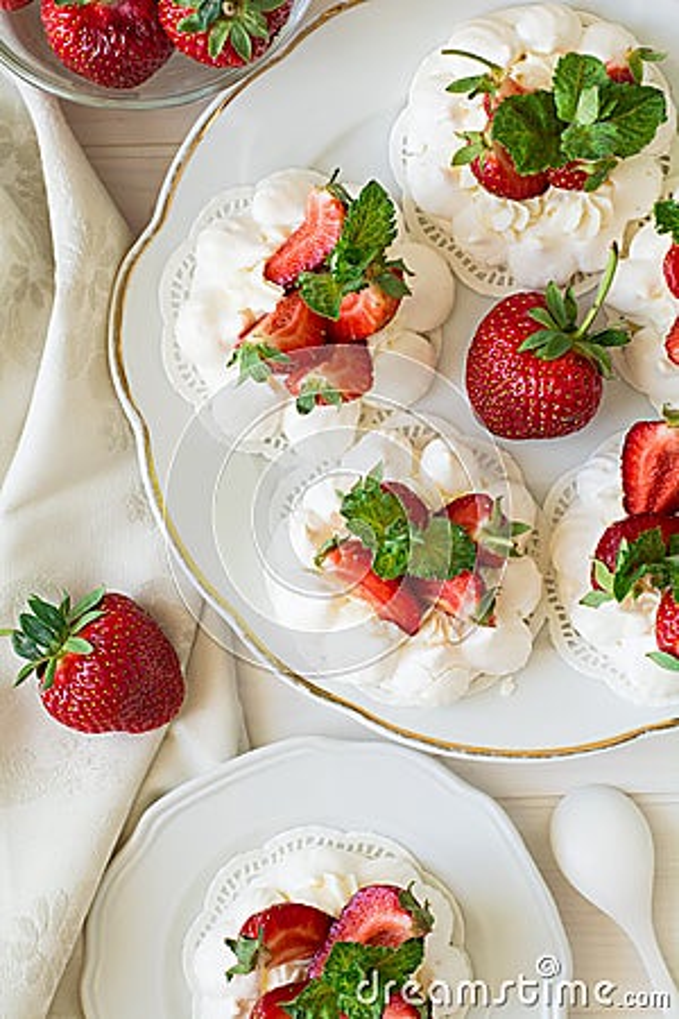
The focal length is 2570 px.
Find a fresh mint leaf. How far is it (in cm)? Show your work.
Position in the image: (358, 254)
Edges: (324, 315), (388, 195)
Size in the image = sqrt((388 - 324)^2 + (315 - 195)^2) = 136 px
Physical size ≈ 3.7 cm
Distance = focal length * physical size / size in the image = 2570 * 3.7 / 136 = 69.9 cm
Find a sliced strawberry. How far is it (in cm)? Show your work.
Position in the image: (376, 922)
Edges: (308, 968), (426, 906)
Size in the image = sqrt((426 - 308)^2 + (968 - 906)^2) = 133 px
Physical size ≈ 3.7 cm
Distance = focal length * physical size / size in the image = 2570 * 3.7 / 133 = 71.5 cm
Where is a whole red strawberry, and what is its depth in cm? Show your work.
Position in the image: (539, 363)
Edges: (490, 429), (616, 252)
Size in the image = sqrt((616 - 490)^2 + (429 - 252)^2) = 217 px
Physical size ≈ 6.1 cm
Distance = focal length * physical size / size in the image = 2570 * 6.1 / 217 = 72.2 cm
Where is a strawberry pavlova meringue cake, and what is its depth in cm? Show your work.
Position in the image: (304, 306)
Edges: (166, 331), (451, 277)
Size in the image = sqrt((451 - 166)^2 + (331 - 277)^2) = 290 px
Physical size ≈ 8.2 cm
Distance = focal length * physical size / size in the image = 2570 * 8.2 / 290 = 72.7 cm
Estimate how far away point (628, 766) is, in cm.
76.1
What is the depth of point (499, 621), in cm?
72.6
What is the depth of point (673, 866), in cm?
76.2
